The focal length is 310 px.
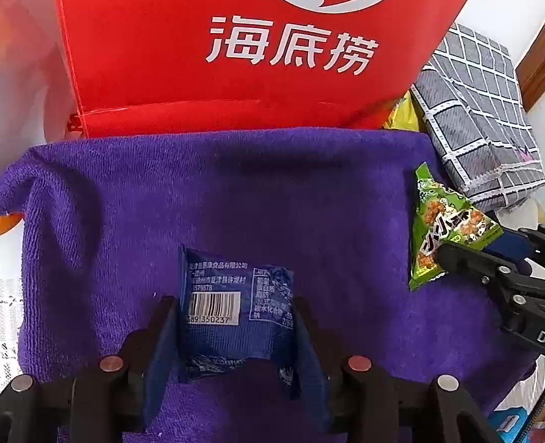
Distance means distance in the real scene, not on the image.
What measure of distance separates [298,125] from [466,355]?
20.9cm

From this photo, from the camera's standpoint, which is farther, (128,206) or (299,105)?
(299,105)

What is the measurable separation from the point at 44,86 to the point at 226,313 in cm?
16.0

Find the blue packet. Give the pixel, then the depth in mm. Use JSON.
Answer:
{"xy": [236, 305], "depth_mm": 104}

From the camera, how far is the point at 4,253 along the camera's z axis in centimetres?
12.6

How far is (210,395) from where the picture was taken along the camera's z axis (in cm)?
12.8

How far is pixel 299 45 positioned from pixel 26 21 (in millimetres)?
151

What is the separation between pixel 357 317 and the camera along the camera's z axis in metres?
0.17

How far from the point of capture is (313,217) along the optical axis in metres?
0.20

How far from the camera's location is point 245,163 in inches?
7.20

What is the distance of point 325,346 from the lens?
8.2 cm

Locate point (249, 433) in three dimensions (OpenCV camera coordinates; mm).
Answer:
(-8, 101, 122)

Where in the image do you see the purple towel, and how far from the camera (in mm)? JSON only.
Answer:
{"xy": [118, 204], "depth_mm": 155}

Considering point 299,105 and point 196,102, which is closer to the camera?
point 196,102

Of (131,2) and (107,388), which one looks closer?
(107,388)

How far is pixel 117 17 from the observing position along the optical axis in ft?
0.31

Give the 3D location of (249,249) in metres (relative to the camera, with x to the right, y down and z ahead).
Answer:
(-0.013, 0.016, 0.173)

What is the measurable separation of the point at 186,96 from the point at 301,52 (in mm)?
66

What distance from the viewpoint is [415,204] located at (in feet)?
0.71
